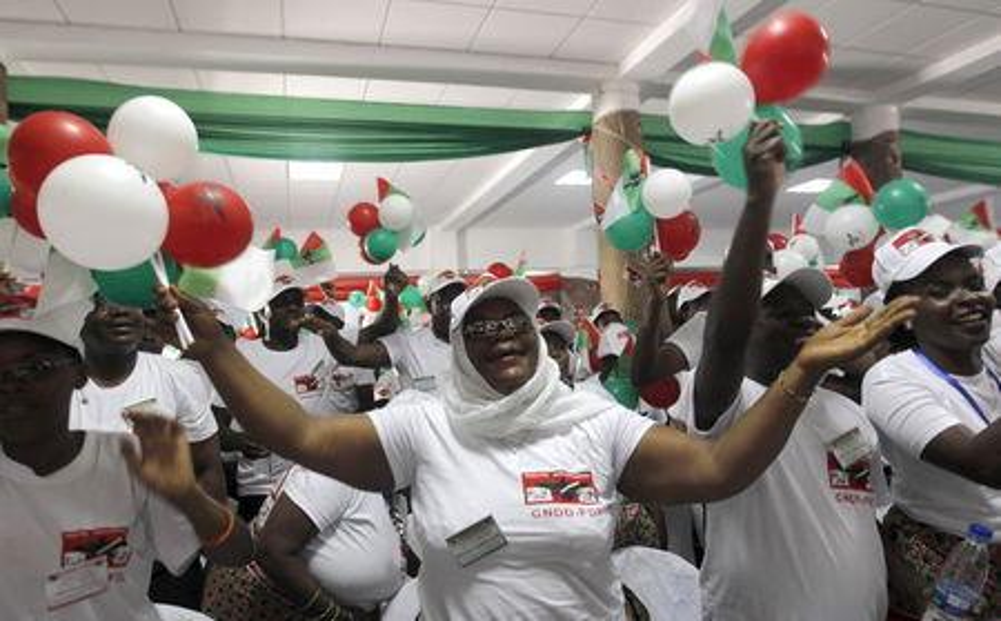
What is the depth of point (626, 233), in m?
2.797
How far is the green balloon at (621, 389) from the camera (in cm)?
362.5
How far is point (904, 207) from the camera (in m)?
2.946
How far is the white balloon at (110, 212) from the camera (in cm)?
119.7
